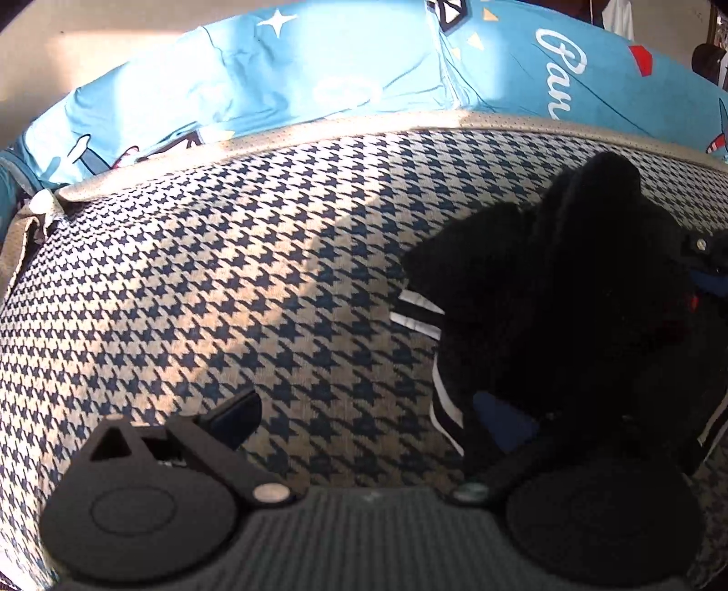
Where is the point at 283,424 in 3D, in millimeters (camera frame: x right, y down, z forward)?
(-52, 65, 186)

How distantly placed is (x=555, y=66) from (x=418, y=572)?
515 millimetres

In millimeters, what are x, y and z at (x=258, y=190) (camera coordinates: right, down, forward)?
(-112, -121, 306)

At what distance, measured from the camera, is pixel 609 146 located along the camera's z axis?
1.117ft

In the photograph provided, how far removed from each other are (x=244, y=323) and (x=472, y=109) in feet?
1.196

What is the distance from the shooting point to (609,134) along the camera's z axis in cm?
34.9

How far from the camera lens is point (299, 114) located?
352 millimetres

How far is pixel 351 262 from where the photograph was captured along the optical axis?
0.822 ft

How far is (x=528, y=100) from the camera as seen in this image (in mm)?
345

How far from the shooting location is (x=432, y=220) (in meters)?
0.266

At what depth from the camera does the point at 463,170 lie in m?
0.300

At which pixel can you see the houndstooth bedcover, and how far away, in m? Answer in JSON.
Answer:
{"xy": [227, 272], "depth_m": 0.254}

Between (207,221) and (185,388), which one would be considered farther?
(207,221)

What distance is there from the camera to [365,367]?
8.07 inches

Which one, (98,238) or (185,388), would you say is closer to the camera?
(185,388)

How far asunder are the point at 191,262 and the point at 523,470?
11.23 inches

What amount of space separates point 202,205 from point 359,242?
0.173 m

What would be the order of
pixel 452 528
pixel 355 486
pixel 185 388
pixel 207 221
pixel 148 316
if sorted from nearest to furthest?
pixel 452 528 → pixel 355 486 → pixel 185 388 → pixel 148 316 → pixel 207 221
